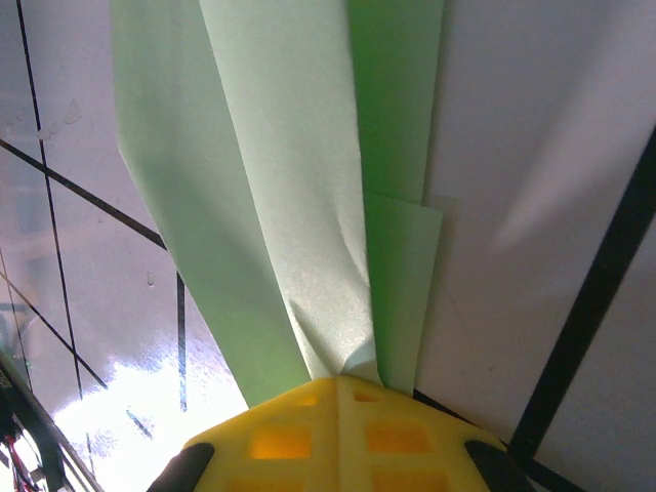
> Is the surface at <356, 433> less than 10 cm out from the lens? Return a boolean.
true
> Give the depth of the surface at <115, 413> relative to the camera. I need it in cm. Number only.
20.1
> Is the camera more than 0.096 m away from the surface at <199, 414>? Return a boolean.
true
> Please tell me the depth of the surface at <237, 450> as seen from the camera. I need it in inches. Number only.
2.5
